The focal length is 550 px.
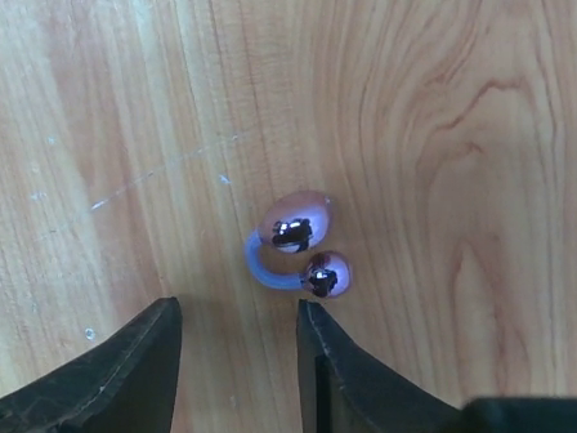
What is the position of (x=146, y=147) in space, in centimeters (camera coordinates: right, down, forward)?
(-3.7, -1.7, 14.1)

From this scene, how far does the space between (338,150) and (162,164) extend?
4.5cm

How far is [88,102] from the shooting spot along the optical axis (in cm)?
13.7

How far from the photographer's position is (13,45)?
133mm

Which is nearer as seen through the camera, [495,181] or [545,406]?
[545,406]

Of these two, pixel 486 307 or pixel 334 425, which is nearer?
pixel 334 425

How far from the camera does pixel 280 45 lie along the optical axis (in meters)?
0.140

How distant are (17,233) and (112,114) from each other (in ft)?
0.134

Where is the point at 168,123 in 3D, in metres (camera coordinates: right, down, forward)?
(-0.031, -0.024, 0.140)

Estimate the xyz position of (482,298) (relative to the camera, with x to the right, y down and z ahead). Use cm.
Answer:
(5.4, 2.3, 15.7)

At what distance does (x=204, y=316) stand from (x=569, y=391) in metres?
0.111

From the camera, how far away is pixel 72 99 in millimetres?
137

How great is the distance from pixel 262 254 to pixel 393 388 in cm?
7.1

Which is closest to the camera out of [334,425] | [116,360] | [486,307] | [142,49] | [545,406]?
[545,406]

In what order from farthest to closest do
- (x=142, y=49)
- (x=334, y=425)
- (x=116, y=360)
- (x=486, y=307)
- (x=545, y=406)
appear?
(x=486, y=307) → (x=142, y=49) → (x=116, y=360) → (x=334, y=425) → (x=545, y=406)

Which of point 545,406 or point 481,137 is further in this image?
point 481,137

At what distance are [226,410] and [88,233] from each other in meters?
0.064

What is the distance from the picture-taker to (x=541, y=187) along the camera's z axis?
15.3 cm

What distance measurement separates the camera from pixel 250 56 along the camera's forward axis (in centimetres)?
13.9

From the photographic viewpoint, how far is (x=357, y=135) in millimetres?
146

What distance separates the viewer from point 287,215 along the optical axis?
14.6 cm

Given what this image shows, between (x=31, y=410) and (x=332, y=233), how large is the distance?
93mm

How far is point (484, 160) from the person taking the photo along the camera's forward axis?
0.150 m
